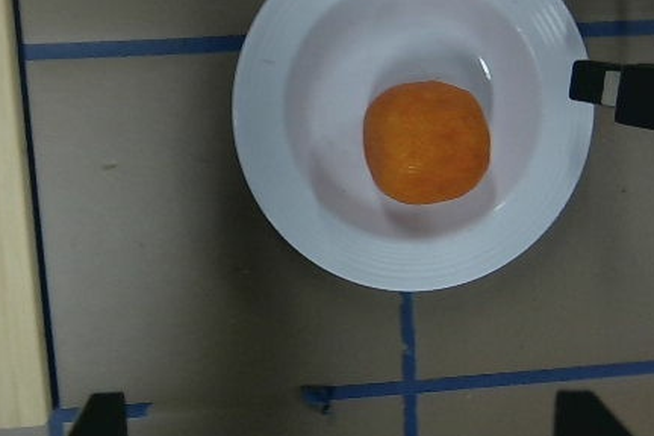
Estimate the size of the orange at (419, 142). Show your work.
Real size ≈ 7.4 cm
Opposite edges: (364, 142), (489, 142)
Size in pixels = 489 - 364 = 125 px
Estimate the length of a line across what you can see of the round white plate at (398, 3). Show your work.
Real size ≈ 22.2 cm
Opposite edges: (233, 106), (591, 106)
Size in pixels = 591 - 233 = 358 px
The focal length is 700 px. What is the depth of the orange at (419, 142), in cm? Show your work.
Depth = focal length * real size / size in pixels = 700 * 7.4 / 125 = 41.4 cm
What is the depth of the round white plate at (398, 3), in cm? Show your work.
Depth = focal length * real size / size in pixels = 700 * 22.2 / 358 = 43.4 cm
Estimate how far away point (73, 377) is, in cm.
46.5
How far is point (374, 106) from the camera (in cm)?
43.2
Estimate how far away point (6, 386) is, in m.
0.458
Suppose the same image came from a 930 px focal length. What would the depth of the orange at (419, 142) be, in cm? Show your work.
Depth = focal length * real size / size in pixels = 930 * 7.4 / 125 = 55.1 cm
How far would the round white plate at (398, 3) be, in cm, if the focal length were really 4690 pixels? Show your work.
Depth = focal length * real size / size in pixels = 4690 * 22.2 / 358 = 290.8 cm
